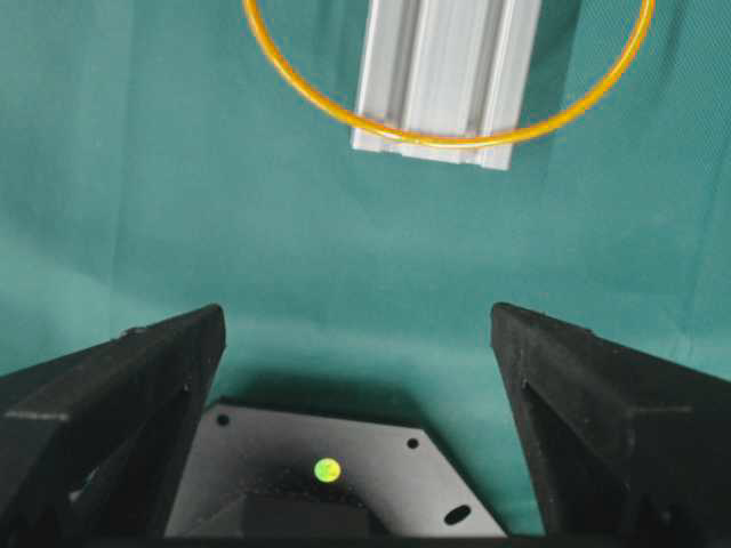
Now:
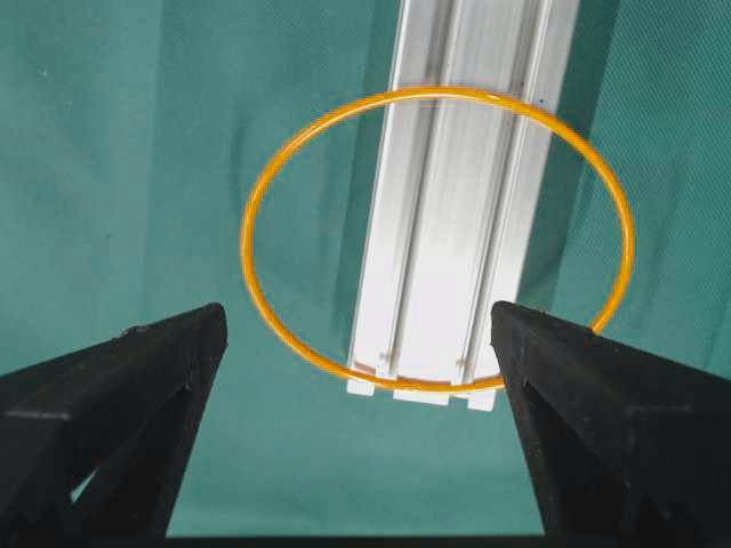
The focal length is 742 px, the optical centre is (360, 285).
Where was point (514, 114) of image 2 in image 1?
out of view
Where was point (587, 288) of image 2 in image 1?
[604, 44]
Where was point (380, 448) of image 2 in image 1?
[384, 238]
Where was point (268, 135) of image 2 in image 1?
out of view
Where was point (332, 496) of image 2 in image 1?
[333, 295]
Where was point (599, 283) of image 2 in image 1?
[616, 39]
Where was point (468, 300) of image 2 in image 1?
[484, 34]
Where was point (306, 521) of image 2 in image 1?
[305, 324]
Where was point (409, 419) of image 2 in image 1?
[415, 204]
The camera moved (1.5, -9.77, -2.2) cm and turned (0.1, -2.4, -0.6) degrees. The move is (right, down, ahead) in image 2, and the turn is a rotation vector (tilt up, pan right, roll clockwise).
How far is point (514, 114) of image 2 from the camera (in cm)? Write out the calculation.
Same point in image 1: out of view, so can't triangulate
Depth ≈ 26.3 cm
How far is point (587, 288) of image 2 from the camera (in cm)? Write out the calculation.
Same point in image 1: (604, 44)
Lens distortion: small
Corrected for the turn = (604, 44) rotated by (-0.1, 2.4, 0.6) degrees = (641, 45)
Parallax in y = 45 − 288 = -243 px
Pixels from centre = 45 − 285 = -240 px
Depth = (focal length × move down − pixels from centre × move ahead) ÷ parallax = (742 × (-9.77) − (-240) × (-2.2)) ÷ (-243) = (-7249.34 − 528) ÷ (-243) = -7777.34 ÷ (-243) = 32.0 cm
